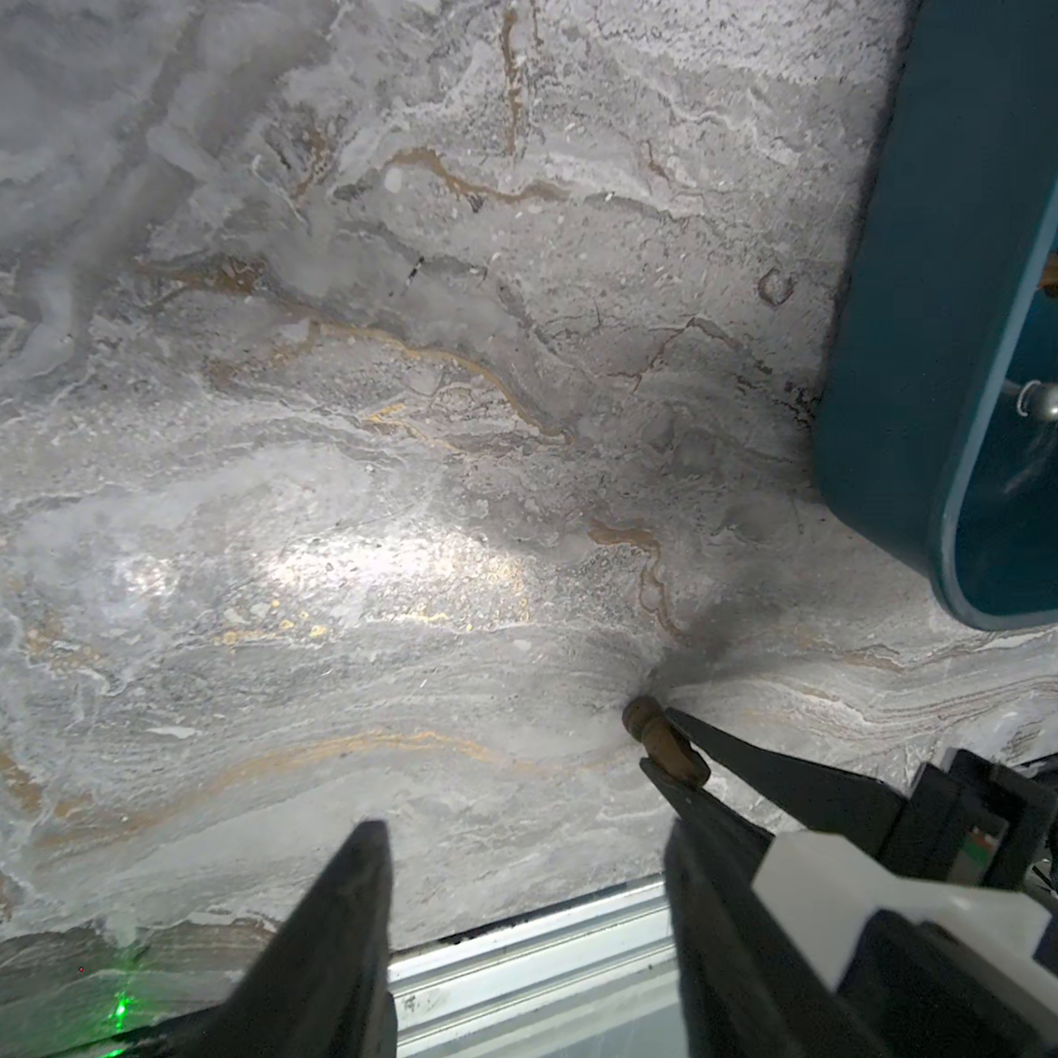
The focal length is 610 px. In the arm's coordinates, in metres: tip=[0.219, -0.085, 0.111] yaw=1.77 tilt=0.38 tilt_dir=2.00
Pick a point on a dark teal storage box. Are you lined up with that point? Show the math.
Dark teal storage box: at (1044, 522)
Spot straight below the gripper: (410, 566)
Gap right in the image ≈ 0.258 m
Gap up in the image ≈ -0.016 m, ignoring height (the point only appears above the landing spot because of the viewpoint)
Image right, in the arm's axes = (cos(yaw), sin(yaw)) = (cos(1.77), sin(1.77)) = (-0.198, 0.980)
Image up, in the arm's axes = (-sin(yaw), cos(yaw)) = (-0.980, -0.198)
Move = gap right * image right + gap up * image up = 0.258 * (-0.198, 0.980) + (-0.016) * (-0.980, -0.198) = (-0.035, 0.256) m
Target = tip + move = (0.219, -0.085) + (-0.035, 0.256) = (0.184, 0.171) m
Distance to move = sqrt((-0.035)^2 + 0.256^2) = 0.258 m
Lined up (within 0.02 m)? 0.258 >= 0.02, so no
